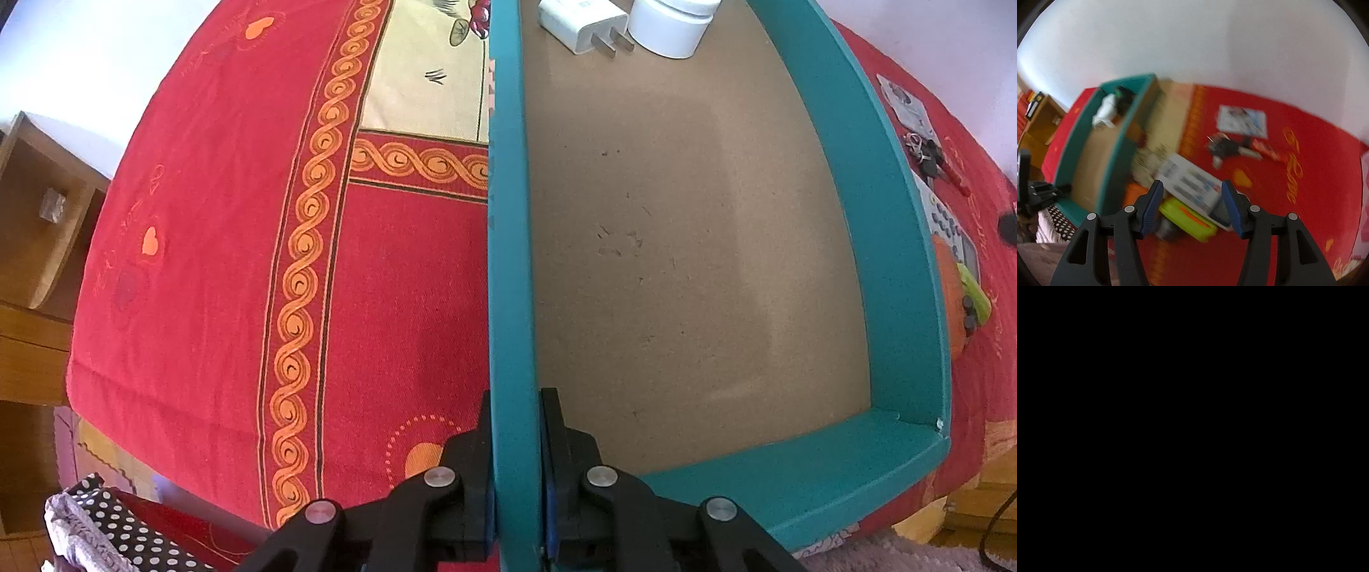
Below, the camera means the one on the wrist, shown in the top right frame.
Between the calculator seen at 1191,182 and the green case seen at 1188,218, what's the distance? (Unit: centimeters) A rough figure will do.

5 cm.

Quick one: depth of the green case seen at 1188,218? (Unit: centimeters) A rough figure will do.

14 cm.

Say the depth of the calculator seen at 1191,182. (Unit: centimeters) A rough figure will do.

18 cm.

